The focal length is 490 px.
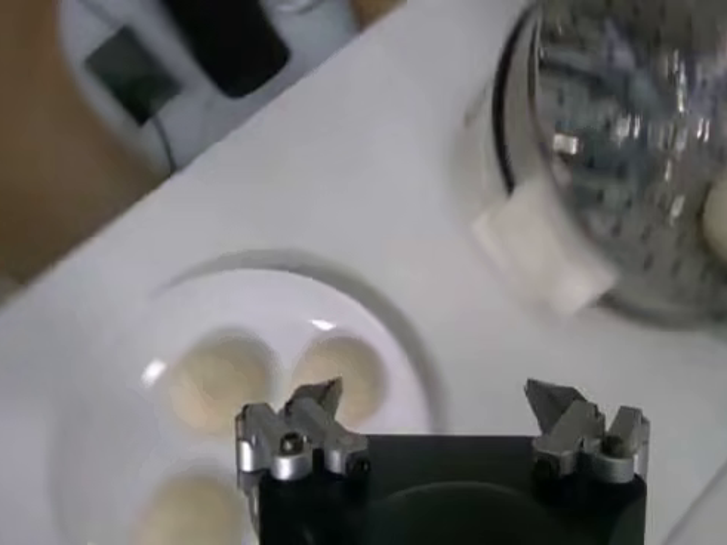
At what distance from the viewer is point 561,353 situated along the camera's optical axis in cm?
46.5

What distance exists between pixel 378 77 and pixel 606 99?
0.751 ft

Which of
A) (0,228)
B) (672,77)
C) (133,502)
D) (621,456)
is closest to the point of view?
(621,456)

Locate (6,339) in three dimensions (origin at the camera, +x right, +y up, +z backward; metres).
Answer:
(-0.300, -0.057, -0.440)

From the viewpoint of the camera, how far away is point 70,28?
0.977 metres

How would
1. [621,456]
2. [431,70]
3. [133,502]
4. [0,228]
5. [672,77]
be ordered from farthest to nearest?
[0,228] > [431,70] > [133,502] > [672,77] > [621,456]

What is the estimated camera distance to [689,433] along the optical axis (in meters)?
0.459

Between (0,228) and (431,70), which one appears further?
(0,228)

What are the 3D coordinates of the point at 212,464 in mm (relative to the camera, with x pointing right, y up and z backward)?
(-130, -167, -434)

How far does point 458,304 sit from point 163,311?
0.877 ft

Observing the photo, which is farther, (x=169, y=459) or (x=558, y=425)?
(x=169, y=459)

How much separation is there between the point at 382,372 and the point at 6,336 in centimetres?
32.2

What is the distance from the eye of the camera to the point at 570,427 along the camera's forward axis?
159 millimetres

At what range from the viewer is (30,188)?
1.174 meters

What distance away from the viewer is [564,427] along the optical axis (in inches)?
6.28

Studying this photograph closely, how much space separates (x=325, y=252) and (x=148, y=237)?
0.517ft

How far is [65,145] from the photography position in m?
1.186

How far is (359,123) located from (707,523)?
52.2cm

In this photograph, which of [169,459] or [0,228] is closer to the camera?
[169,459]

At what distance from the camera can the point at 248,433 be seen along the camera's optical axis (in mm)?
166

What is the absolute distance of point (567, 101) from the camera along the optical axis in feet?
1.129

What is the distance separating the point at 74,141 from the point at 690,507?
134.8cm

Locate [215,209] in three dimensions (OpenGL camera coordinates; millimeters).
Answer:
(-135, 58, -464)
